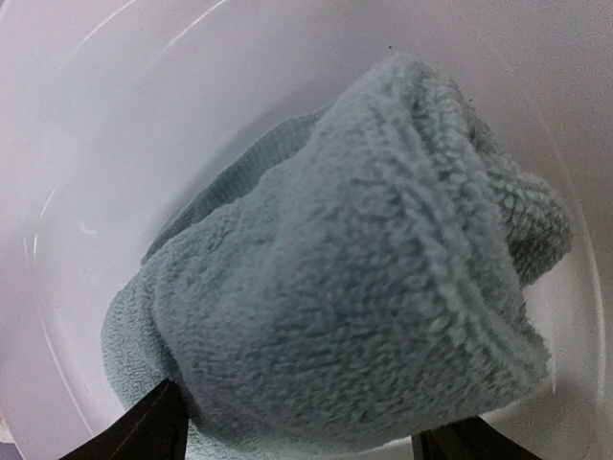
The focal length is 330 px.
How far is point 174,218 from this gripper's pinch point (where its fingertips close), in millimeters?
93

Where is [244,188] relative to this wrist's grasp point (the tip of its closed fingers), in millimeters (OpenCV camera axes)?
(-18, -66, 16)

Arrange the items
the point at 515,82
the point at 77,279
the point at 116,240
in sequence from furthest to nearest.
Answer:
the point at 77,279, the point at 116,240, the point at 515,82

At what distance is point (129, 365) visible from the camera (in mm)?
91

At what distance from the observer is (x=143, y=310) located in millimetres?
86

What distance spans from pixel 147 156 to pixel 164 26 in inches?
2.60

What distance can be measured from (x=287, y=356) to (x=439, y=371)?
0.028 metres

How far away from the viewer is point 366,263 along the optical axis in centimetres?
5.2

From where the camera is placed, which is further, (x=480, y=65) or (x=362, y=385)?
(x=480, y=65)

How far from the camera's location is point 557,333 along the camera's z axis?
3.13 inches

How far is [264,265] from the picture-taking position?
0.064 m

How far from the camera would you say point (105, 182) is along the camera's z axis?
0.537 ft

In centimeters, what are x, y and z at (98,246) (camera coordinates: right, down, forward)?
(-12.1, 1.0, 17.4)

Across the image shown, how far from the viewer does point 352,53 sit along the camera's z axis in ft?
0.319

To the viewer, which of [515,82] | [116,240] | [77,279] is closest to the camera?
[515,82]

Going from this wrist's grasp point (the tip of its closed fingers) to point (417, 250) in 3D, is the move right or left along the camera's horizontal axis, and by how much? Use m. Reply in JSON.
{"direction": "right", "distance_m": 0.019}

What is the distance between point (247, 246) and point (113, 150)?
0.132 meters

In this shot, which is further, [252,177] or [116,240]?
[116,240]

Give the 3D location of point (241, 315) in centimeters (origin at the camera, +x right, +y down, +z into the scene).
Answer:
(-1.1, 1.7, 6.3)

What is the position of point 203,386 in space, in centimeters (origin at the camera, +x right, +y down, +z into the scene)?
(-2.3, 3.8, 7.1)

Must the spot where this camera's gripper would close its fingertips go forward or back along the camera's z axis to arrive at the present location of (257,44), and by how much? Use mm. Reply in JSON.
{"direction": "forward", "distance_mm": 18}

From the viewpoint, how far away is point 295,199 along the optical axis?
0.062 meters

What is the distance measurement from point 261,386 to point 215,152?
93 millimetres

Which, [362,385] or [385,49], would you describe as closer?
[362,385]

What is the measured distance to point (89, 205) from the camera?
0.174 metres

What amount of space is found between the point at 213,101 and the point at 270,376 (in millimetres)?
107

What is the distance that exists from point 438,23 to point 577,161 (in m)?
0.061
